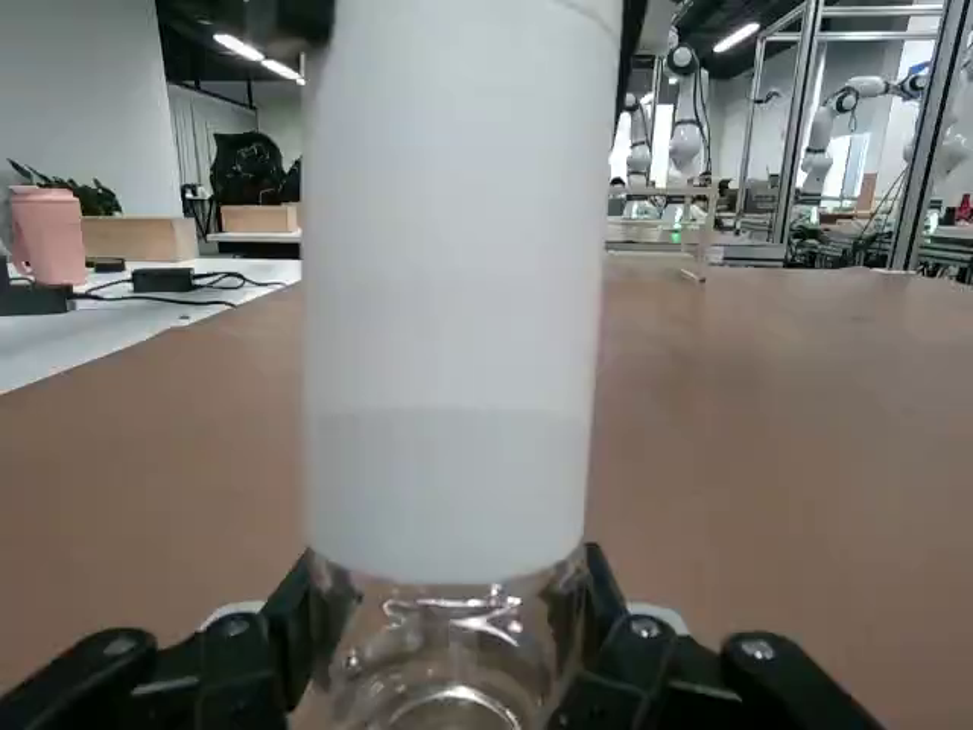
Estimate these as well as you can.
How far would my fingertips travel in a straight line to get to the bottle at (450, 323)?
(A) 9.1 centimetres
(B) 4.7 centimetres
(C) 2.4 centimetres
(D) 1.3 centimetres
(A)
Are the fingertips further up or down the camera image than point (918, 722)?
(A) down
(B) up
(B)
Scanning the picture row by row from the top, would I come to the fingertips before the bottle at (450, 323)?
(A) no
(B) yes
(A)
